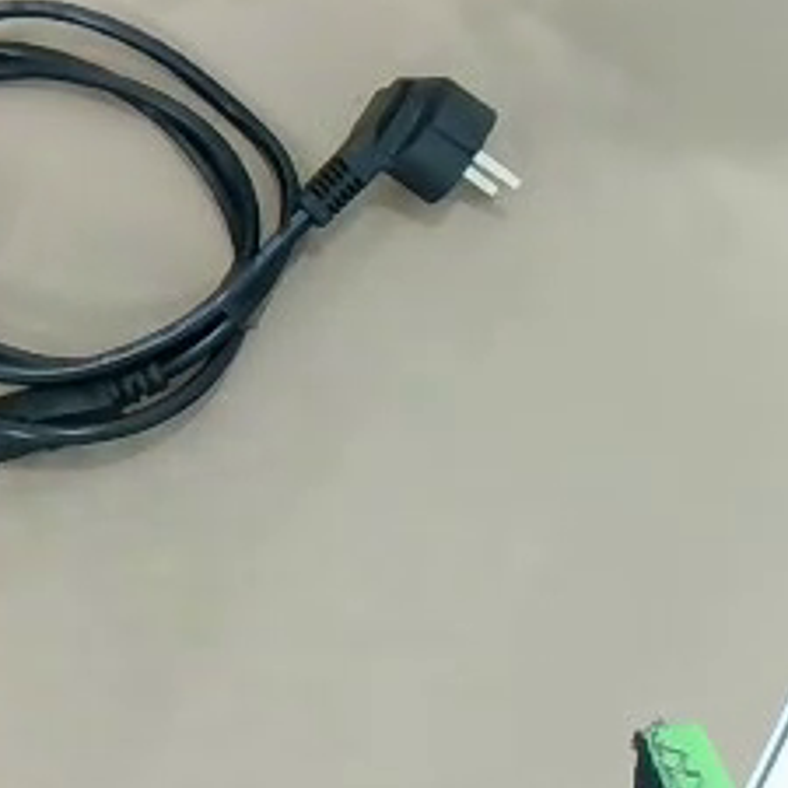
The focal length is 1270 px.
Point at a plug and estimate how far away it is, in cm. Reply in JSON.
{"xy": [422, 131], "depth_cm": 38.8}
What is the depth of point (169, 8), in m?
0.436
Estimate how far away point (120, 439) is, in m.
0.379
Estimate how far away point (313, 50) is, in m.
0.431
